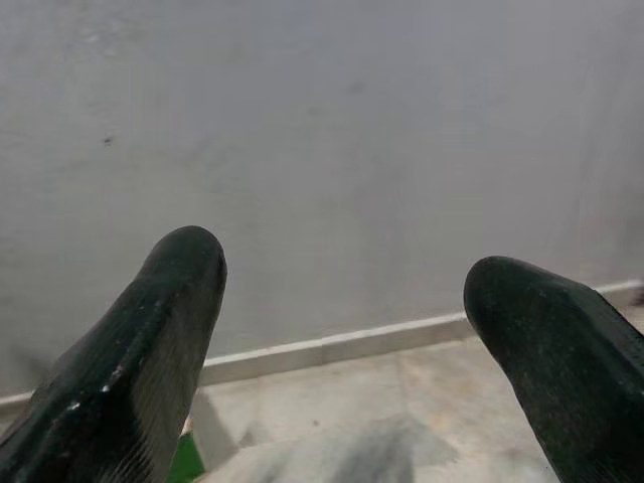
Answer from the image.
Tell me if the surface at [176, 418] is beyond 3 cm from the camera. Yes or no?

Yes.

What's the as-the-crow-flies distance from the surface at [256, 425] to the surface at [483, 455] in cm? A rough figure will do.

About 48 cm.

Camera distance of the surface at [256, 425] in cm? A rough figure will do.

About 91 cm.

What depth does the camera see the surface at [570, 451] at in cm? A rough figure will do.

About 7 cm.

Could you estimate how far the surface at [50, 239] is from the camera in cm? A rough figure will do.

About 77 cm.

please estimate depth for the surface at [483, 455]
Measure in cm. A rough figure will do.

About 82 cm.

Please report how much more distance separates the camera from the surface at [475, 434] than from the surface at [578, 411]. Measure in cm. A rough figure will do.

About 79 cm.

Between the surface at [570, 451] and the surface at [176, 418], what's the distance in cm? A rough figure will do.

About 7 cm.

